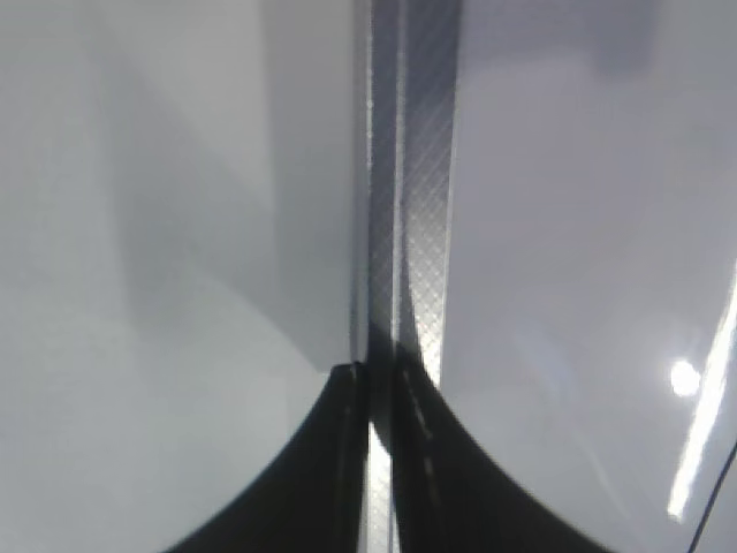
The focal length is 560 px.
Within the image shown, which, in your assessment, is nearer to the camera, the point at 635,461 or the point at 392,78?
the point at 392,78

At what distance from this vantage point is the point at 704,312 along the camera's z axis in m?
0.135

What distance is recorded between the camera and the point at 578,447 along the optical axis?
0.491ft

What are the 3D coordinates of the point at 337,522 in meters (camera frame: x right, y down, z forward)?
(-0.004, 0.031, 0.067)

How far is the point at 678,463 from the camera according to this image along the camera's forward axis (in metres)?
0.154

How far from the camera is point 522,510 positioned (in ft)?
0.228

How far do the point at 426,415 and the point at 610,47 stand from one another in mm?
78

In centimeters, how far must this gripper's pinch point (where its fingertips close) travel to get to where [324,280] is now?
3.2

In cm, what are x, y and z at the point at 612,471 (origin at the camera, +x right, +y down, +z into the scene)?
(6.5, 5.7, 15.4)

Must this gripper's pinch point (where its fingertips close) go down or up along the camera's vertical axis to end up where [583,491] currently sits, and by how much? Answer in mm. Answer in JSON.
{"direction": "down", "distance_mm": 31}

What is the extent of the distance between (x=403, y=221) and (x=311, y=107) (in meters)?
0.029

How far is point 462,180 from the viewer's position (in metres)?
0.119

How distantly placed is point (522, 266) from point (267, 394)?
68 mm

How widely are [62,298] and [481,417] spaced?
4.07 inches

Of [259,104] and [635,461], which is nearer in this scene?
[259,104]

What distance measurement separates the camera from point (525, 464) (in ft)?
0.496

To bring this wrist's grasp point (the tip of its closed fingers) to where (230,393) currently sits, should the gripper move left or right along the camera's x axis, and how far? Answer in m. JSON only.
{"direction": "left", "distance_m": 0.037}

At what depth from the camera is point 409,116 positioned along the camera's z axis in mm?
109

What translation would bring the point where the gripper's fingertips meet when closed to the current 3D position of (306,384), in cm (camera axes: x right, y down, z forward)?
(-1.8, -0.2, 1.8)

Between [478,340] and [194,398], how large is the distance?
0.232ft

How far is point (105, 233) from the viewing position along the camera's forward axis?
12.2 cm

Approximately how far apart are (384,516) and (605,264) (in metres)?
0.079

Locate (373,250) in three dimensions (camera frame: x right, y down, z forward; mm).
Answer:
(0, -2, 117)

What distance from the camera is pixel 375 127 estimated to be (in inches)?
4.33
